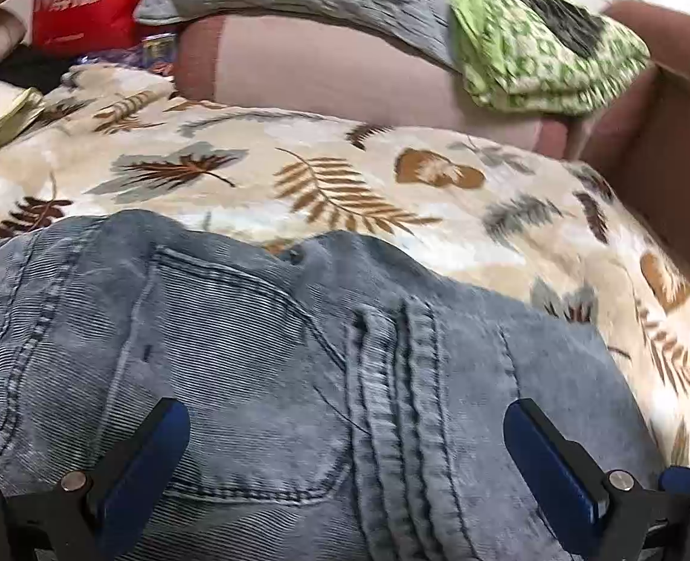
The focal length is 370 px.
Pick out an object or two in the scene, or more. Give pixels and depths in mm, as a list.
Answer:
- leaf-patterned blanket [322, 182]: 370 mm
- pink bolster [322, 74]: 576 mm
- folded green cloth [539, 43]: 488 mm
- grey-blue denim pants [249, 388]: 160 mm

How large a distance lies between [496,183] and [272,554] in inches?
19.38

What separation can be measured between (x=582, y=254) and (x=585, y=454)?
1.080 feet

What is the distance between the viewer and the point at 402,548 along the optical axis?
4.62 inches

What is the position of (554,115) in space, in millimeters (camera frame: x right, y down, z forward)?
(440, -351, 636)

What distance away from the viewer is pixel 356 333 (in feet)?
0.645

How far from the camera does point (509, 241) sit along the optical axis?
14.03 inches

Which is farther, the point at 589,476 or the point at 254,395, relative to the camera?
the point at 254,395

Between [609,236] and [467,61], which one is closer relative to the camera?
[609,236]

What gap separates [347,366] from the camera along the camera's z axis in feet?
0.604

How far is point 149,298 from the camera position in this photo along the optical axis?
0.505ft

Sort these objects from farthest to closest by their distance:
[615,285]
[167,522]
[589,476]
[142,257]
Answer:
[615,285] → [142,257] → [167,522] → [589,476]

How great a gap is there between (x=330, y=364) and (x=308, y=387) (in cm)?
1.8

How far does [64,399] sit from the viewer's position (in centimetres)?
10.9

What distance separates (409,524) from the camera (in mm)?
126

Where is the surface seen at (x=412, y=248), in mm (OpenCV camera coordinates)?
(57, -27, 307)

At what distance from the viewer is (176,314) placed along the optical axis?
0.516ft

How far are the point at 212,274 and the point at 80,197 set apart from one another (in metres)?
0.223
